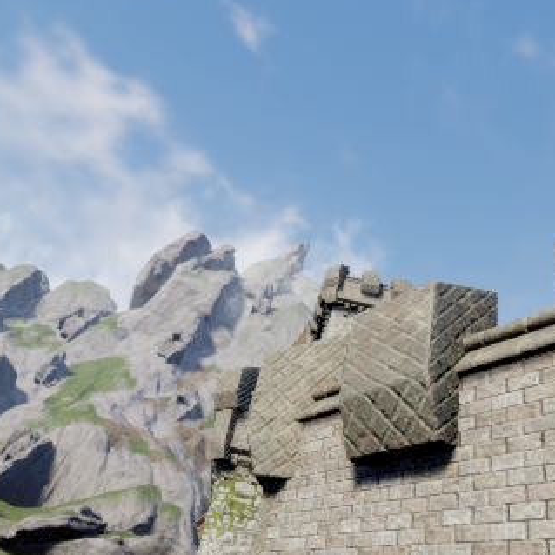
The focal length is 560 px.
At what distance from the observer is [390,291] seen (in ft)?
139

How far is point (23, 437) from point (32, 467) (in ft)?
14.4

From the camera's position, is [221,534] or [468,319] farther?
[221,534]

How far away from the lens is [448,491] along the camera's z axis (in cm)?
503

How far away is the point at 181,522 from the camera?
78.6m

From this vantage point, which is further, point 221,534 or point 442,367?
point 221,534

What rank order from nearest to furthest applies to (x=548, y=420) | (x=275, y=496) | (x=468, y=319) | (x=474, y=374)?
(x=548, y=420) < (x=474, y=374) < (x=468, y=319) < (x=275, y=496)

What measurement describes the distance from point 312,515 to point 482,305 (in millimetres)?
3266

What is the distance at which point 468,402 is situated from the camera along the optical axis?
17.6 ft

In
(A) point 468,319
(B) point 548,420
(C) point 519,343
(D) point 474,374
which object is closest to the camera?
(B) point 548,420

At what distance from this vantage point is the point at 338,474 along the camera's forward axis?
6.51m

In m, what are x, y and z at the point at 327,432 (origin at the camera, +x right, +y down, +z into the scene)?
(0.70, 2.04, 7.08)

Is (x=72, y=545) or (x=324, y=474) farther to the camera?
(x=72, y=545)

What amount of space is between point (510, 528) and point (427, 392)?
4.81 ft

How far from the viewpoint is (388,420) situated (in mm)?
5659

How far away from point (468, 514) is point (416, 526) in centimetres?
64

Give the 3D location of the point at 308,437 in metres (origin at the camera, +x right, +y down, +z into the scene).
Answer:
(0.47, 2.18, 7.38)

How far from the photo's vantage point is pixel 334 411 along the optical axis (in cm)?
709

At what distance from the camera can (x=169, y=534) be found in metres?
76.1

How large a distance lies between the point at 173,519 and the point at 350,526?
80.0 meters

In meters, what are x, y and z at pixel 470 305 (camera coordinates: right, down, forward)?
(2.29, 0.35, 6.22)

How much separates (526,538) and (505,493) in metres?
0.44

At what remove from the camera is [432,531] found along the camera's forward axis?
496 cm
